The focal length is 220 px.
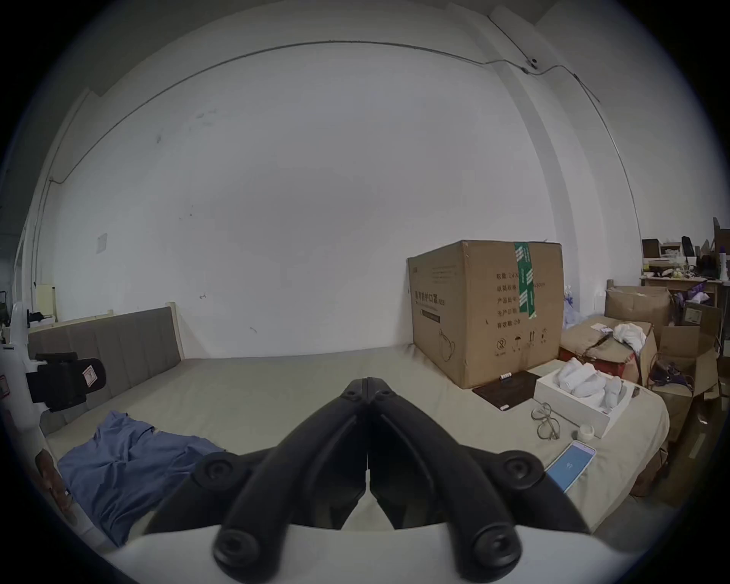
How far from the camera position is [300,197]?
3.744ft

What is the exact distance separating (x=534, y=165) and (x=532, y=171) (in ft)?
0.310

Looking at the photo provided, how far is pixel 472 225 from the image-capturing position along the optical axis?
1.235 metres

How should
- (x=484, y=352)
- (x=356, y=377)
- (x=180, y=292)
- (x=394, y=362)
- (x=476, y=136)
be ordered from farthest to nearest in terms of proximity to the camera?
(x=476, y=136), (x=180, y=292), (x=394, y=362), (x=356, y=377), (x=484, y=352)

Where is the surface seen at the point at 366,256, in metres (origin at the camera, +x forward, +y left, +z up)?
(1.196, -0.008, 0.199)

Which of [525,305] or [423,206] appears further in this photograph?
[423,206]

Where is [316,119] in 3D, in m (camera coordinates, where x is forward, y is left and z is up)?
(1.115, 0.321, 1.147)

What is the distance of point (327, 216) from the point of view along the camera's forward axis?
45.79 inches

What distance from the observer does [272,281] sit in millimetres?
1148

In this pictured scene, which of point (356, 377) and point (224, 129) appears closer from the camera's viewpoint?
point (356, 377)

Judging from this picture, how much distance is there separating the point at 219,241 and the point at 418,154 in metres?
1.356

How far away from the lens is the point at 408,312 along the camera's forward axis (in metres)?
1.233

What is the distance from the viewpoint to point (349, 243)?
1.184 metres

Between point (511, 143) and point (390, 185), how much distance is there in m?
1.210

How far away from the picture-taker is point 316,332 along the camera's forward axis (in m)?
1.183

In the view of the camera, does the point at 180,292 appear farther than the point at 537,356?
Yes

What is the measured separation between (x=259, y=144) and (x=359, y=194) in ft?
2.545

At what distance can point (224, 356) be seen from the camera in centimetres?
112.6

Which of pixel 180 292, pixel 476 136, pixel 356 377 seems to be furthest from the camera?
pixel 476 136

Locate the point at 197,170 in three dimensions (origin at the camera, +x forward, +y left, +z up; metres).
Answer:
(1.045, 1.162, 0.848)

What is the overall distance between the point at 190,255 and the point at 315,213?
2.828 feet

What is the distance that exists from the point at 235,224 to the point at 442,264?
1159 mm

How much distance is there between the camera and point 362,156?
1.159m
